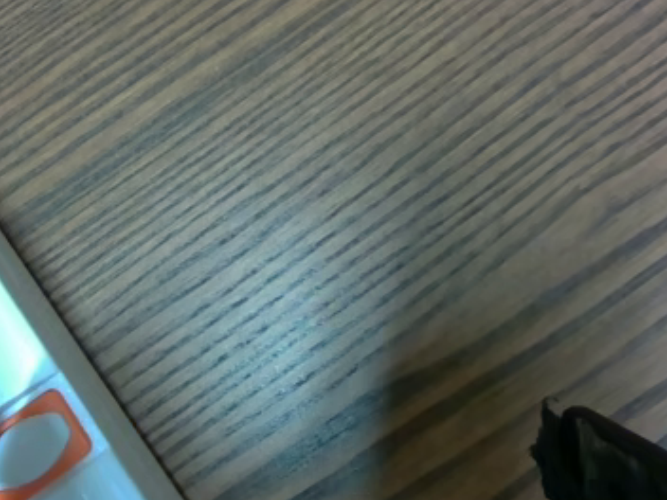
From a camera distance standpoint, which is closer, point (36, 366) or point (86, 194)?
point (36, 366)

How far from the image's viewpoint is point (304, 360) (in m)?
0.14

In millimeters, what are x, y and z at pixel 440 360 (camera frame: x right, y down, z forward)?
(23, 24, 139)

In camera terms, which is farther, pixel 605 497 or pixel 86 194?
pixel 86 194

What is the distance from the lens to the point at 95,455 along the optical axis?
0.12 m

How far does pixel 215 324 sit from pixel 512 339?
6.6cm

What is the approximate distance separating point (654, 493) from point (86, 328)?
0.383 ft

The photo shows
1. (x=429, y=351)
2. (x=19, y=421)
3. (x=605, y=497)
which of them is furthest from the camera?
(x=429, y=351)

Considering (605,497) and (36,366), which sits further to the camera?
(36,366)

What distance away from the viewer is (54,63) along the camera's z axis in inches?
6.15

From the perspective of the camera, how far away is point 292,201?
0.15 meters

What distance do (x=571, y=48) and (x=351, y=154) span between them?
57mm

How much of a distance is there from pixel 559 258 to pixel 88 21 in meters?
0.13

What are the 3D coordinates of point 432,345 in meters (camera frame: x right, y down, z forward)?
(0.021, 0.021, 0.140)

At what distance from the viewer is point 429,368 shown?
13.9 centimetres

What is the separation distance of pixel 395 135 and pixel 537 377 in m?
0.06

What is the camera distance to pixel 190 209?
0.484ft

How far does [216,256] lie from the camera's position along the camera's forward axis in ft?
0.48

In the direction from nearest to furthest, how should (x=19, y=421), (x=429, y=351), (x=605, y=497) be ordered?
(x=605, y=497) < (x=19, y=421) < (x=429, y=351)

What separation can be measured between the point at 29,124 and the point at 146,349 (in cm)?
6.9

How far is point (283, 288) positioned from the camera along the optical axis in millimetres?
143

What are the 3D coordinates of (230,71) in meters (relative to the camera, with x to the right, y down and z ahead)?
(-0.027, -0.046, 0.153)

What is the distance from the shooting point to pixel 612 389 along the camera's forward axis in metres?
0.14
